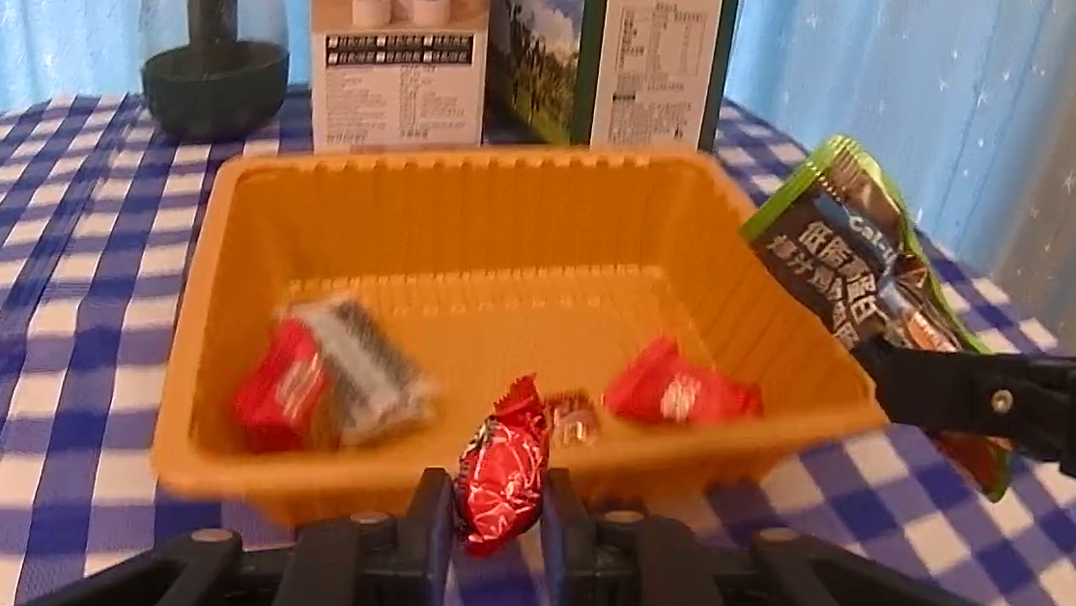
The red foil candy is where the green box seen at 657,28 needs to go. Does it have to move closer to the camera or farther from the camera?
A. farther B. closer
B
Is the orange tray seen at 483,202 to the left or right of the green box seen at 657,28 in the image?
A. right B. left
B
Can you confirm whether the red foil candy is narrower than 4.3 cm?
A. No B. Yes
B
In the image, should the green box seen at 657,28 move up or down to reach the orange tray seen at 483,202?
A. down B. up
A
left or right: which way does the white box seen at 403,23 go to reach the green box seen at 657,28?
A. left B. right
B
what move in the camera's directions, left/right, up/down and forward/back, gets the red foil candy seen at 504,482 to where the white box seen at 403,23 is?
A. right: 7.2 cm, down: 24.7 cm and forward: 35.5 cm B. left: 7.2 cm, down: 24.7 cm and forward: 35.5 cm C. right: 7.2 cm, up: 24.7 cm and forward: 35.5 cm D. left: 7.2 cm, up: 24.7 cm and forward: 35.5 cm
D
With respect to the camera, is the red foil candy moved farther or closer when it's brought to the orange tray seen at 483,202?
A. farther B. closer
A
